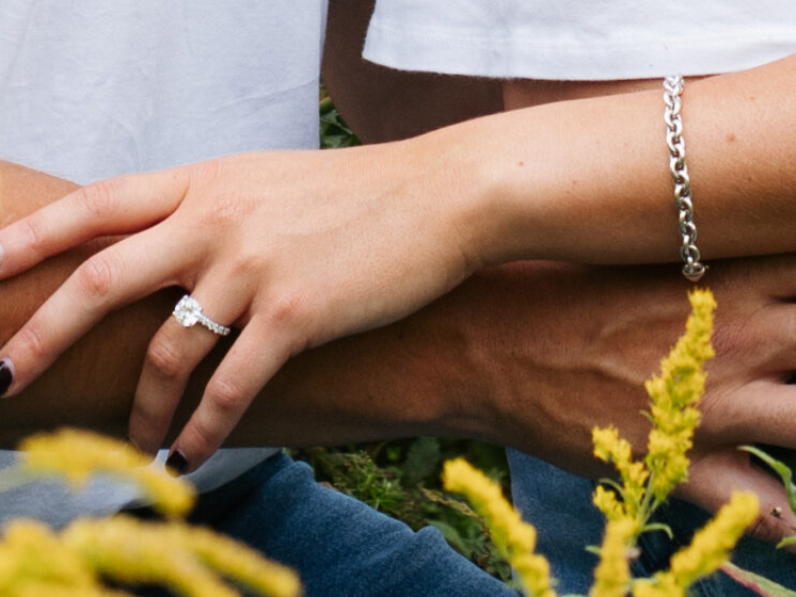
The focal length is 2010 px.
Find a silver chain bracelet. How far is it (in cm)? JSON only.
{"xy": [681, 179], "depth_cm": 61.0}
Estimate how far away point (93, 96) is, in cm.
73.4
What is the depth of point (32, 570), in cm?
31.9
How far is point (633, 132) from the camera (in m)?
0.619
